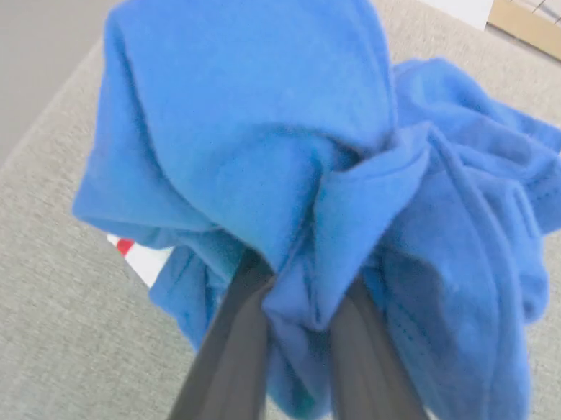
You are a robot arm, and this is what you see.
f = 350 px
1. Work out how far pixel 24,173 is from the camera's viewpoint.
19.9 cm.
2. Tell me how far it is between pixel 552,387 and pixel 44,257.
27.1 cm.
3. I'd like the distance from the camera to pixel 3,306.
17.8 cm.
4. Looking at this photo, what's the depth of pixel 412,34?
24.0 cm.
